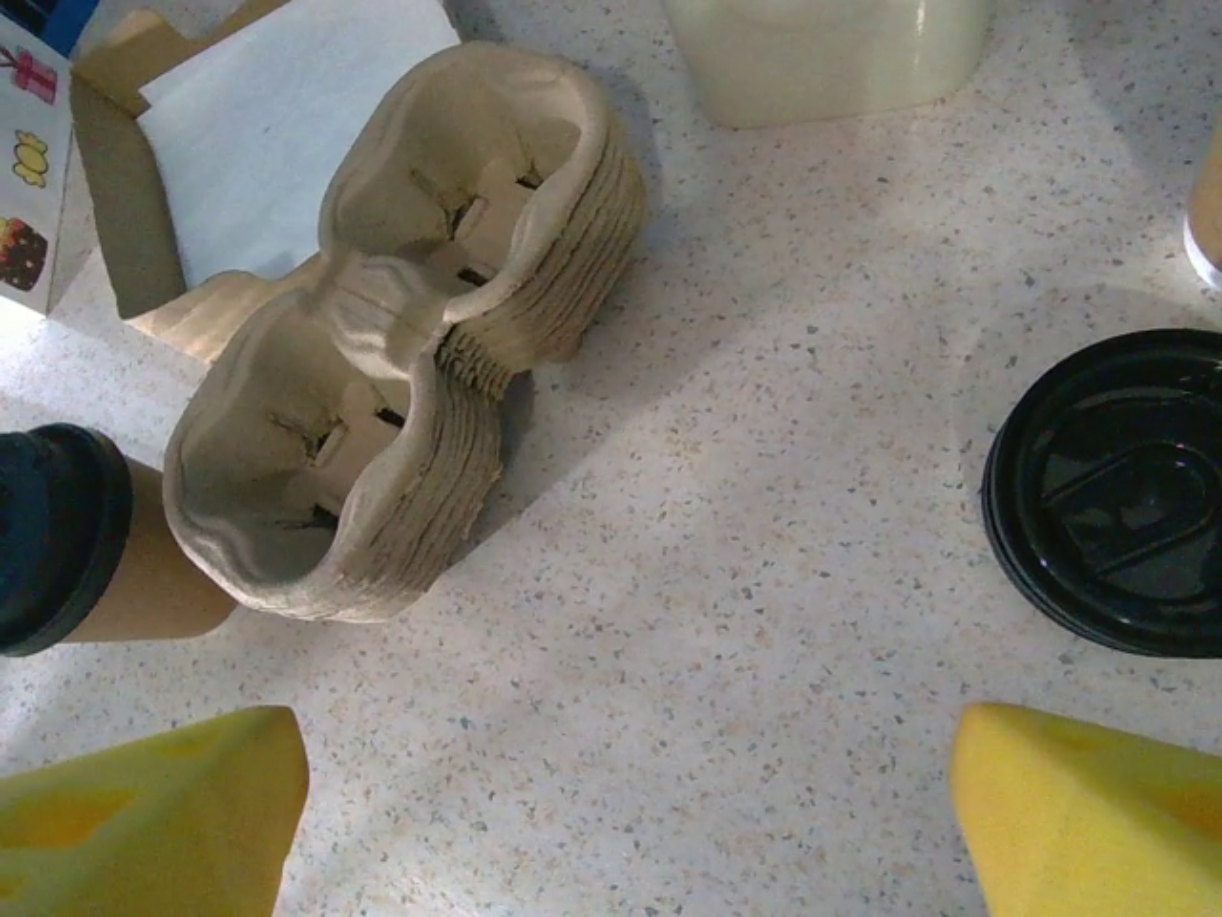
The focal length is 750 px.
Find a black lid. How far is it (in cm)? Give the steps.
Position in the image: (65, 482)
Edges: (65, 425), (65, 635)
Size in pixels = 635 − 425 = 210 px
Physical size ≈ 7.9 cm
Distance = focal length × physical size / size in pixels = 750 × 7.9 / 210 = 28.2 cm
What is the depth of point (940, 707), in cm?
24.1
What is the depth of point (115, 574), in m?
0.27
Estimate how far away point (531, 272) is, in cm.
24.0
